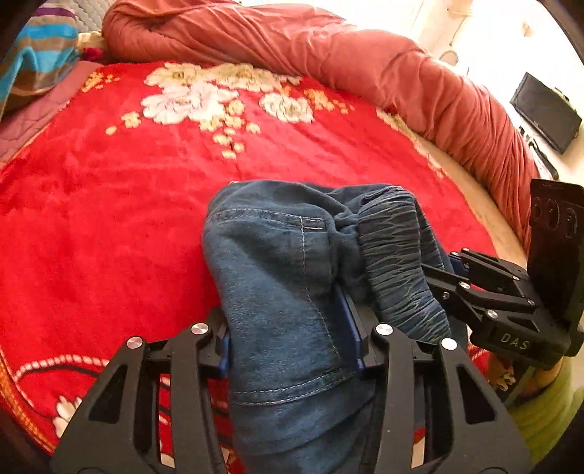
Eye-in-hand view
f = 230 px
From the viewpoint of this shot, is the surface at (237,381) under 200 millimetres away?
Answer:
Yes
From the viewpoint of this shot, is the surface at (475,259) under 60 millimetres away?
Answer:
No
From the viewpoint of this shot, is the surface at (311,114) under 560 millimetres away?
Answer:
Yes
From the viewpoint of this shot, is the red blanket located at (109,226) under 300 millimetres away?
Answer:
Yes
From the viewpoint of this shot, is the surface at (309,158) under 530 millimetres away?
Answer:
Yes
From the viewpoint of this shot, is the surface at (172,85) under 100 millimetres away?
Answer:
No
